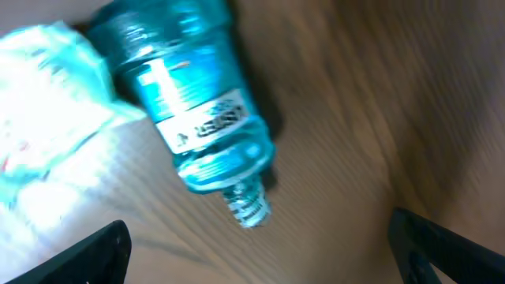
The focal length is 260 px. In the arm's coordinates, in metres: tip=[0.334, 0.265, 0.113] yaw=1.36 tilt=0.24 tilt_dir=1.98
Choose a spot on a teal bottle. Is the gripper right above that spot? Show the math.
Teal bottle: pixel (190, 103)
Spot straight below the gripper: (226, 159)
Error right in the picture ≈ -0.021 m
Error up in the picture ≈ 0.037 m
Picture right, in the arm's axes = (cos(yaw), sin(yaw)) = (cos(1.36), sin(1.36)) = (0.209, 0.978)
Picture up, in the arm's axes = (-sin(yaw), cos(yaw)) = (-0.978, 0.209)
Move = error right * picture right + error up * picture up = -0.021 * (0.209, 0.978) + 0.037 * (-0.978, 0.209) = (-0.041, -0.013) m
Goal = tip + move = (0.334, 0.265) + (-0.041, -0.013) = (0.293, 0.252) m
Distance to move = sqrt((-0.041)^2 + (-0.013)^2) = 0.043 m
Lined up (within 0.02 m)? 0.043 >= 0.02, so no
